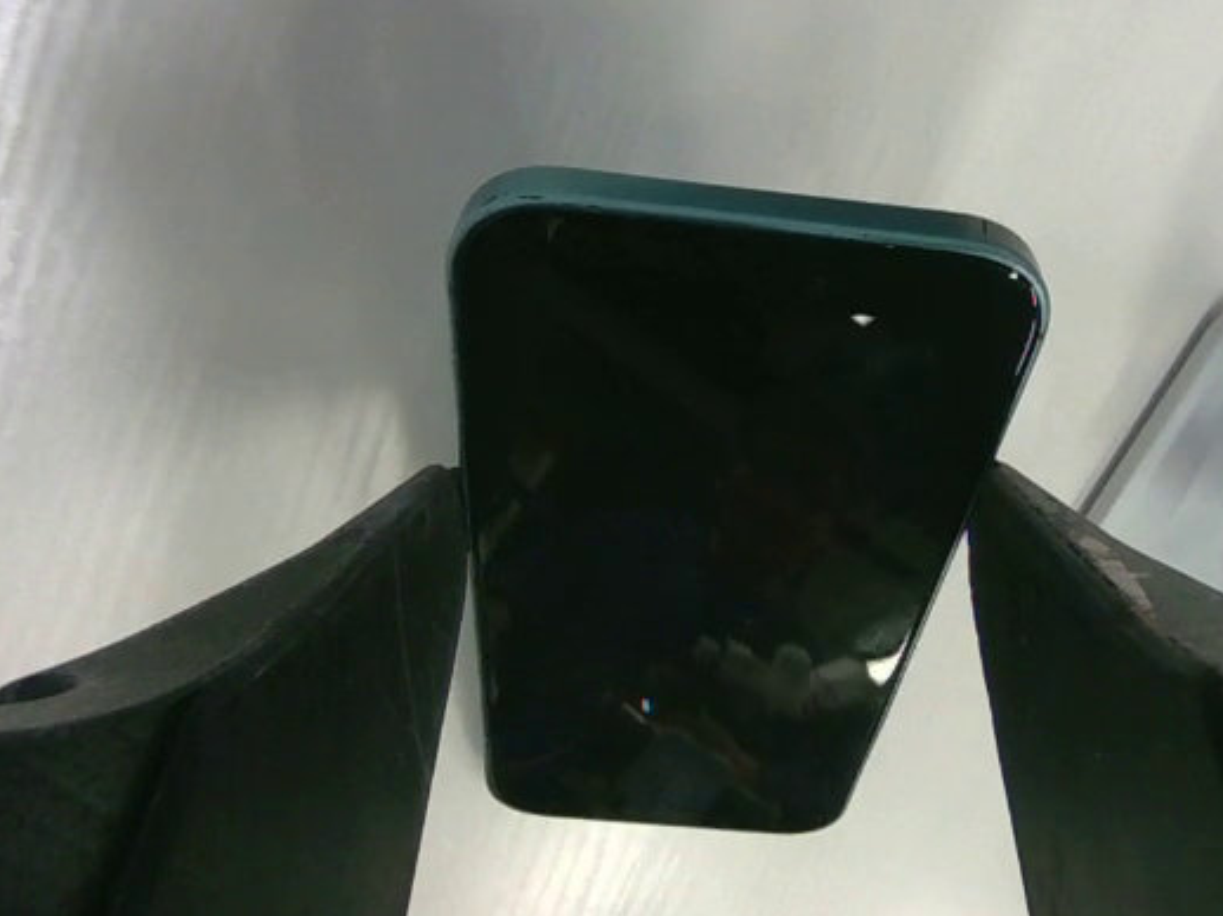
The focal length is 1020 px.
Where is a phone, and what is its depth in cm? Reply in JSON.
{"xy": [747, 355], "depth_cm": 12.6}
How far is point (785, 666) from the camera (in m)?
0.161
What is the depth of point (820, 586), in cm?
15.0
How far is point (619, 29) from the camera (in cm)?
16.1
